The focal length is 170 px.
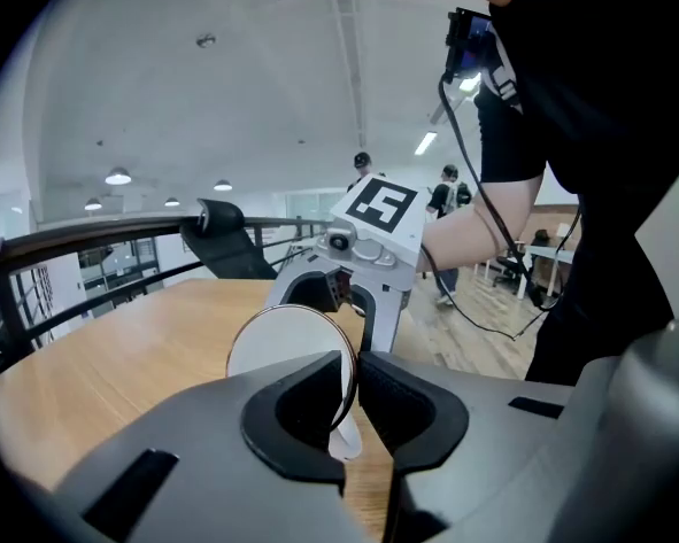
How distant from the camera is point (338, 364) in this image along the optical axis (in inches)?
3.76

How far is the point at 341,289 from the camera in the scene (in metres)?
0.177

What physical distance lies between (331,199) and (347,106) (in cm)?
299.3

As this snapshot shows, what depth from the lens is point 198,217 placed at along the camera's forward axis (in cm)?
62.2

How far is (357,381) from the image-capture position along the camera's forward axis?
0.101 metres

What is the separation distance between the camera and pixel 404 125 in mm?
3216

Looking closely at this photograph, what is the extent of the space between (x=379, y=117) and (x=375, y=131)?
1.645 feet

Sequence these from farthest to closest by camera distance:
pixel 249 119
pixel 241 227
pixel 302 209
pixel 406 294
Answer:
pixel 302 209 → pixel 249 119 → pixel 241 227 → pixel 406 294

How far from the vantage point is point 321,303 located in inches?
7.41

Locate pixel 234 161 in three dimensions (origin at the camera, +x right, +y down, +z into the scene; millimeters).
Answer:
(-2921, -3024, 3895)

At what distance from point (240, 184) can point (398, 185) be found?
21.124ft

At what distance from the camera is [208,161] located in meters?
3.525

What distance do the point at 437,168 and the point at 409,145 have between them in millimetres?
1361

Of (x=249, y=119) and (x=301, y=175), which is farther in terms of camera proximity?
(x=301, y=175)

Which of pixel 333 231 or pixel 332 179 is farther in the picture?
pixel 332 179

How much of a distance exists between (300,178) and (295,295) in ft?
18.458

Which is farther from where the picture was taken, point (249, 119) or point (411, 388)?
point (249, 119)

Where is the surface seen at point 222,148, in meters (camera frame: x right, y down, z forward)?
(-2.908, -2.984, 3.243)

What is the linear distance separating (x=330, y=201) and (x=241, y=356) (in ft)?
19.470

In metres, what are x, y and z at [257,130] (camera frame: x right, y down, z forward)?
(-1.846, -3.121, 2.996)

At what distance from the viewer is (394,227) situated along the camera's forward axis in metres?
0.135

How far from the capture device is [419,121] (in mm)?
2977

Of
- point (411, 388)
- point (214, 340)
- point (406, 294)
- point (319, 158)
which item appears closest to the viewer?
point (411, 388)
